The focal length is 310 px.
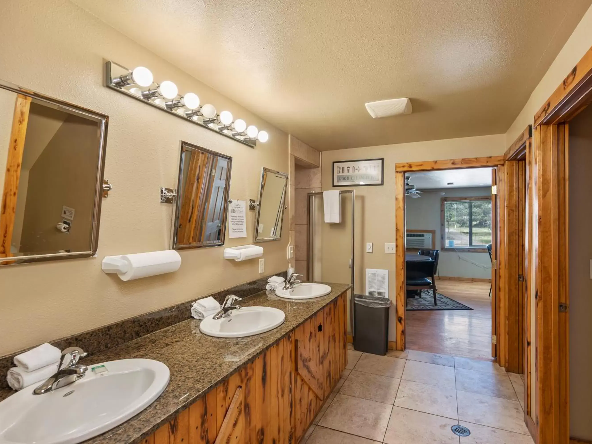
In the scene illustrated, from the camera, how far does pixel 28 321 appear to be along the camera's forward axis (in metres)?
1.18

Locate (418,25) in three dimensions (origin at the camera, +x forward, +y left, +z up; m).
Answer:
(1.36, -0.55, 0.87)

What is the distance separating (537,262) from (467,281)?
231 inches

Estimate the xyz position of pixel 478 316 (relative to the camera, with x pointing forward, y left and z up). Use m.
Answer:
(4.45, -2.66, -1.38)

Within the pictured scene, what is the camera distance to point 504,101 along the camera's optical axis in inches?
84.3

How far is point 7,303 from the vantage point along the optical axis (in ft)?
3.70

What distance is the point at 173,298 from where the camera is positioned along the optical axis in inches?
70.1

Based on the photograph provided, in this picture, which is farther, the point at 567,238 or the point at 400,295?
the point at 400,295

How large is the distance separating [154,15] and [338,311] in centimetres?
223

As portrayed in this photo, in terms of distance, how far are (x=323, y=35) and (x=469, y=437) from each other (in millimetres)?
2484

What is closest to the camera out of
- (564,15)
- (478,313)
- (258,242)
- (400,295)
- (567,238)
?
(564,15)

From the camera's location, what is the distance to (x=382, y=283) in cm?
338

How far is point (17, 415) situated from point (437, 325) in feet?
13.9

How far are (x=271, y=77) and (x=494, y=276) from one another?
8.98ft

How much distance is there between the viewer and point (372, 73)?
1789mm

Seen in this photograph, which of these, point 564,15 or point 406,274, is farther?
point 406,274

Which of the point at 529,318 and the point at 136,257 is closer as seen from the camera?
the point at 136,257

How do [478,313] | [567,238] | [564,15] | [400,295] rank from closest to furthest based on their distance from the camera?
[564,15] → [567,238] → [400,295] → [478,313]

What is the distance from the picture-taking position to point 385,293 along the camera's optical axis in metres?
3.36

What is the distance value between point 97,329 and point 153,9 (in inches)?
53.5

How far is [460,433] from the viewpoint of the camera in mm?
1972

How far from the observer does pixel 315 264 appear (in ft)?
12.3

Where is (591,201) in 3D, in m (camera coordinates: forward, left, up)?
(1.70, -1.67, 0.12)
